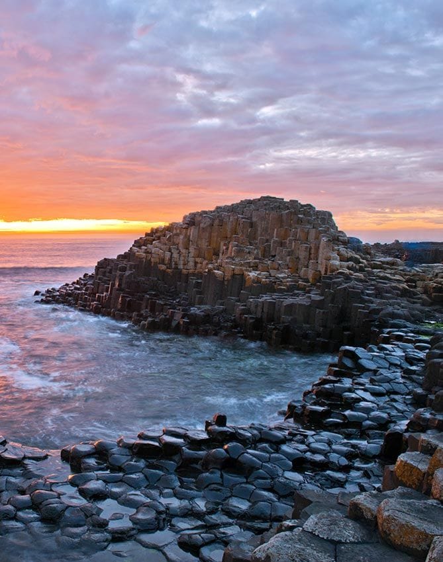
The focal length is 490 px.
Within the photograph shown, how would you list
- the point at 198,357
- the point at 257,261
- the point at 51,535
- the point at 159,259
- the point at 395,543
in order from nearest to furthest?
the point at 395,543 → the point at 51,535 → the point at 198,357 → the point at 257,261 → the point at 159,259

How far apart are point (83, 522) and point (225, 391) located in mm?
7036

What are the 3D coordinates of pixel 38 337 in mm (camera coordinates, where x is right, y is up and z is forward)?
(-7341, -2274, 19531)

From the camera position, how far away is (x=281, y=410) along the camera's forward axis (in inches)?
424

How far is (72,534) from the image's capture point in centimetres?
553

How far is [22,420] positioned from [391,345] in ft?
31.0

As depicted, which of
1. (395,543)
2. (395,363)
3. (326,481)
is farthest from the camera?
(395,363)

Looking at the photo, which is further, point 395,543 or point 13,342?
point 13,342

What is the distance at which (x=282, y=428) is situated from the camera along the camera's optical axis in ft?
28.7

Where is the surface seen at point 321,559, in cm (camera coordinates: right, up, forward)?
(71, -198, 346)

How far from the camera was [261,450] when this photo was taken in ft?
25.0

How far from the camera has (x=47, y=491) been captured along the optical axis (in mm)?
6352

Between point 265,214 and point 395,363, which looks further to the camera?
point 265,214

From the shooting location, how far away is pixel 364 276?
2158 cm

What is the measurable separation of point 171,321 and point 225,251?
636 centimetres

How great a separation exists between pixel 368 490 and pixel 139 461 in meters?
3.30

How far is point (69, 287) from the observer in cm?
3111

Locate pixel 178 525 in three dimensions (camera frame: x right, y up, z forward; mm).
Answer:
(-506, -2875, 5715)

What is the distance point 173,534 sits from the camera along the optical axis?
218 inches

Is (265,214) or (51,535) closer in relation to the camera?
(51,535)

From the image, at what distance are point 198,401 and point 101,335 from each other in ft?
30.7

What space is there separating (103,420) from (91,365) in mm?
5244

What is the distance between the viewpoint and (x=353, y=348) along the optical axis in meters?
12.4
